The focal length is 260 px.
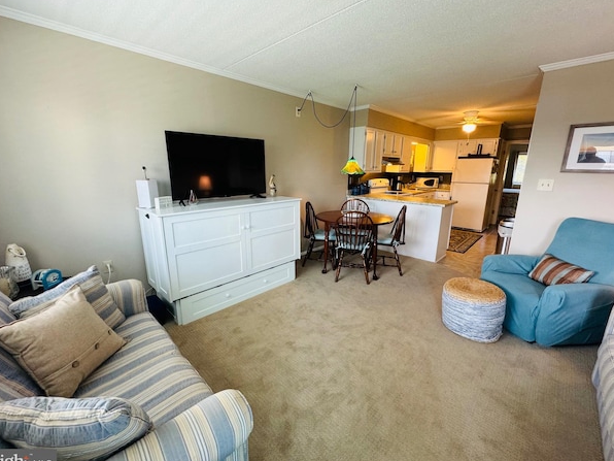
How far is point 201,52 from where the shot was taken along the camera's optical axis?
244 centimetres

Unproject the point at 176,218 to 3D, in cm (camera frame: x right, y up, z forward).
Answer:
(-111, 11, 222)

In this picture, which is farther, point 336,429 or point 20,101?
point 20,101

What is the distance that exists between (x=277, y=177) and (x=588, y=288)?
10.8ft

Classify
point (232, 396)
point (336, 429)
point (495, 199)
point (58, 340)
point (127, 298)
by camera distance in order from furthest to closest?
point (495, 199) → point (127, 298) → point (336, 429) → point (58, 340) → point (232, 396)

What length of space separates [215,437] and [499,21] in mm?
2946

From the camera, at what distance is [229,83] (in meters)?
3.00

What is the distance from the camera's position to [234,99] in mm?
3069

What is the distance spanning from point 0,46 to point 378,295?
149 inches

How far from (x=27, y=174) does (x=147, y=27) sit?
1.48m

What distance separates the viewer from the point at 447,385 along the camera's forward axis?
1757 millimetres

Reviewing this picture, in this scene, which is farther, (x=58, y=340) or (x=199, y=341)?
(x=199, y=341)

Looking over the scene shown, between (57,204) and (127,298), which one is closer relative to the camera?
(127,298)

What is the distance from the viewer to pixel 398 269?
3.70 m

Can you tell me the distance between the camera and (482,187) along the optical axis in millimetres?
5704

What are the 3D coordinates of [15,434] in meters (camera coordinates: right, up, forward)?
(-0.76, -0.53, 0.68)

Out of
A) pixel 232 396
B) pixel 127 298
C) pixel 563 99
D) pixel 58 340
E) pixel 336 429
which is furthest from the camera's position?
pixel 563 99

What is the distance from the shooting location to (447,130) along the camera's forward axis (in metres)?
6.30

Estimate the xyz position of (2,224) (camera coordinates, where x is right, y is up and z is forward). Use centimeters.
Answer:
(-230, 5, 196)

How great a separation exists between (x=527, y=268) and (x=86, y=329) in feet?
11.3

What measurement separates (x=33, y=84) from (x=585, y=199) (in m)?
4.95

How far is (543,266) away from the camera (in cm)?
240

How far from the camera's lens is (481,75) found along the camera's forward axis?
2967 millimetres
